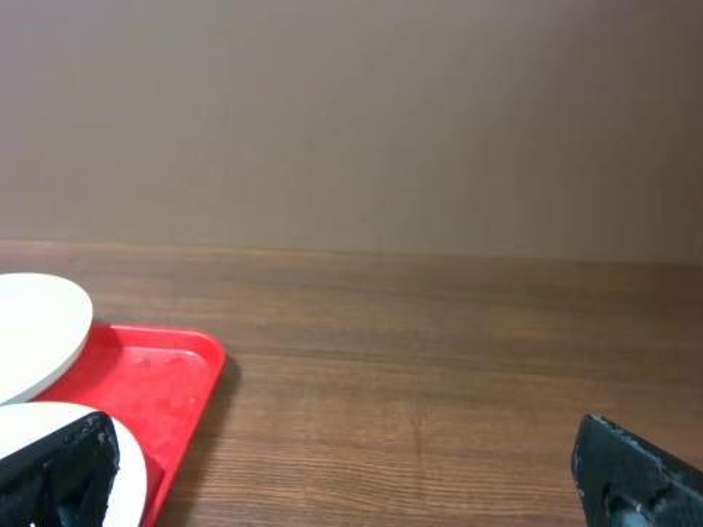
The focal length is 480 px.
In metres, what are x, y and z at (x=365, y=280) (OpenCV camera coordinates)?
(0.017, 0.020, 0.568)

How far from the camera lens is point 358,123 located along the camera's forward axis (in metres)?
0.570

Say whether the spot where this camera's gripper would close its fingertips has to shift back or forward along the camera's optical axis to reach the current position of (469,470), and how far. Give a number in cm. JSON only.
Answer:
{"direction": "forward", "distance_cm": 22.4}

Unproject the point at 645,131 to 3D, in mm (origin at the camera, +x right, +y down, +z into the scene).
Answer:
(354, -160, 571)

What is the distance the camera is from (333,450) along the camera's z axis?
0.329m

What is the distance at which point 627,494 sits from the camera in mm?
78

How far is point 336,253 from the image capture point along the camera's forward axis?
2.074ft

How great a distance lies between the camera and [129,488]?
27.1 centimetres

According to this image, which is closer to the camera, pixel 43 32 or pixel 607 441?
pixel 607 441

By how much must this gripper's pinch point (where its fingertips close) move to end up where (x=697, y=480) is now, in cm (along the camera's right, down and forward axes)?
(5.0, -0.4, -2.8)

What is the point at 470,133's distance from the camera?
57.4 cm

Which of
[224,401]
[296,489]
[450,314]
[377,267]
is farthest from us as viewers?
[377,267]

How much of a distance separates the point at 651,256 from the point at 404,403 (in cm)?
46.8

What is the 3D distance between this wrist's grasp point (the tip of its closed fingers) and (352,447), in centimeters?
25.6

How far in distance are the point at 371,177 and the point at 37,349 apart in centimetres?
39.8

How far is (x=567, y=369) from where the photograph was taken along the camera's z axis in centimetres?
42.6

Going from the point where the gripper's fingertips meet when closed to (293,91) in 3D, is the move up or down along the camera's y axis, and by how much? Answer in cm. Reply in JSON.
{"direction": "up", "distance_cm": 23.6}

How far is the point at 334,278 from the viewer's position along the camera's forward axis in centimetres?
56.4

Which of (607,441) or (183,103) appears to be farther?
(183,103)

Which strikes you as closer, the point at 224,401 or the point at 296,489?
the point at 296,489

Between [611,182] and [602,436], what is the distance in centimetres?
60.1

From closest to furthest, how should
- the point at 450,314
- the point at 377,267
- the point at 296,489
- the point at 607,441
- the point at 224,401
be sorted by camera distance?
the point at 607,441 < the point at 296,489 < the point at 224,401 < the point at 450,314 < the point at 377,267

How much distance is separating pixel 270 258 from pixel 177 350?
0.706 ft

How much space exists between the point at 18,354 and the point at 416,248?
45.5cm

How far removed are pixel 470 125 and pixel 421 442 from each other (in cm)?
38.5

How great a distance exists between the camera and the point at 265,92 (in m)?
0.554

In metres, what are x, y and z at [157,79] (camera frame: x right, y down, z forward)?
(-0.226, -0.215, 0.548)
